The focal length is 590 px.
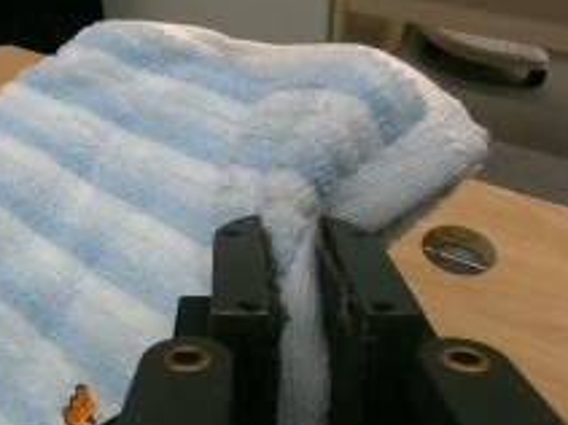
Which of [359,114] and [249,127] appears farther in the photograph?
[249,127]

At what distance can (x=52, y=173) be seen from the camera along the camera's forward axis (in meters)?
0.155

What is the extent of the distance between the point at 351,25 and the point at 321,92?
1.462 metres

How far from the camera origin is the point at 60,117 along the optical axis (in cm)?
16.7

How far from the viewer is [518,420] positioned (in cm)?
6.0

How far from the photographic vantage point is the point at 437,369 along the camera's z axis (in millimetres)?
68

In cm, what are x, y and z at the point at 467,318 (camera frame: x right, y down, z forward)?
(10.9, 6.4, 36.0)

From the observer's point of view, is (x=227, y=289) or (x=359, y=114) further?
(x=359, y=114)

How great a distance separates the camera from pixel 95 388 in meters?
0.110

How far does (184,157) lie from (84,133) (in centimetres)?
3.2

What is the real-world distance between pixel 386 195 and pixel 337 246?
0.030 metres

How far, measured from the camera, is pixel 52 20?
4.838 ft

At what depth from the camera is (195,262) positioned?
126 millimetres

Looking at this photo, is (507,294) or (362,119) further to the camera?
(507,294)

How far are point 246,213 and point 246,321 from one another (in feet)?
0.155

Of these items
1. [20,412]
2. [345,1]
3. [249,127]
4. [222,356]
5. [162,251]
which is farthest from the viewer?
[345,1]

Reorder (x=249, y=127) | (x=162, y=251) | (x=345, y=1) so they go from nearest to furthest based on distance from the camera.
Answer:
(x=162, y=251) < (x=249, y=127) < (x=345, y=1)

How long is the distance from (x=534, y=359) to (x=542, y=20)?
3.719ft

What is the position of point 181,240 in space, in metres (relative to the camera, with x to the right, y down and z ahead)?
(-0.023, 0.006, 0.132)

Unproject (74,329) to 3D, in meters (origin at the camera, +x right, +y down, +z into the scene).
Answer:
(-0.045, 0.025, 0.121)

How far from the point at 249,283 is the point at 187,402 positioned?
25 millimetres

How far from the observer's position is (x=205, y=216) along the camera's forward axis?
0.135 m

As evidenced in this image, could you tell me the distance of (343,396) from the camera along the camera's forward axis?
0.272ft
